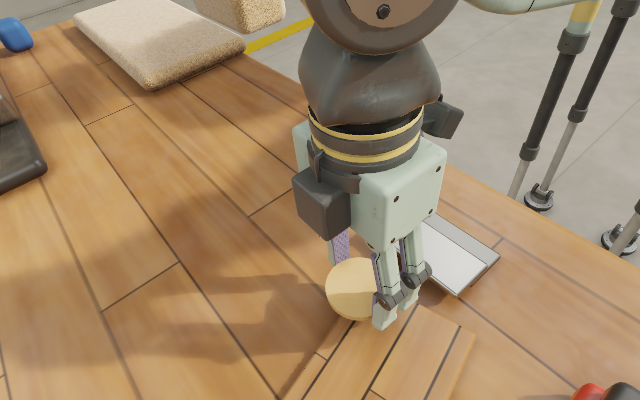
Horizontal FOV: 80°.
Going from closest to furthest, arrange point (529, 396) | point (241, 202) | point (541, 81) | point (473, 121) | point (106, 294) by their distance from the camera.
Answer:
point (529, 396) < point (106, 294) < point (241, 202) < point (473, 121) < point (541, 81)

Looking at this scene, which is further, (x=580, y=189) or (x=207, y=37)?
(x=580, y=189)

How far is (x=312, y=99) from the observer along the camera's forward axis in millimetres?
186

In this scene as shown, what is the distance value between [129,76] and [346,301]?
0.67m

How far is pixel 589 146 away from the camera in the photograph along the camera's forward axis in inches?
62.84

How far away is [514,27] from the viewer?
2403 mm

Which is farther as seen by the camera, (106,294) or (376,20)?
(106,294)

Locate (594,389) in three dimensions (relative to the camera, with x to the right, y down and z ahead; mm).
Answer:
(194, 134, 269)

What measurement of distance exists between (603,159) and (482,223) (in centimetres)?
149.2

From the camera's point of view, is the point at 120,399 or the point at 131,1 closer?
the point at 120,399

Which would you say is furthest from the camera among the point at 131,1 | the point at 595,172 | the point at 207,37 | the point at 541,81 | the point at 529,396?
the point at 541,81

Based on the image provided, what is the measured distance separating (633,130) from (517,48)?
0.85 metres

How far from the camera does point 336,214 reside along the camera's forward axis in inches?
8.73

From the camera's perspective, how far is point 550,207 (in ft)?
4.53

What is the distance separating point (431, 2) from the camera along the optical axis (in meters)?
0.14

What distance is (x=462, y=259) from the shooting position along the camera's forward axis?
1.205ft

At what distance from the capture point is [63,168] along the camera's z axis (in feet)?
1.86

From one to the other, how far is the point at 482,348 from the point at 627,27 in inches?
110.27

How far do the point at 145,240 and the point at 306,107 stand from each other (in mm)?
313

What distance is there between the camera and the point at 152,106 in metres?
0.66

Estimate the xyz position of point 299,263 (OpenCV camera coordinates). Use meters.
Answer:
(-0.022, 0.067, 0.405)

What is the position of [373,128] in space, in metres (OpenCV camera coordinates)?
(0.026, -0.035, 0.188)

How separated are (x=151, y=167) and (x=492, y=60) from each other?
2.15 metres
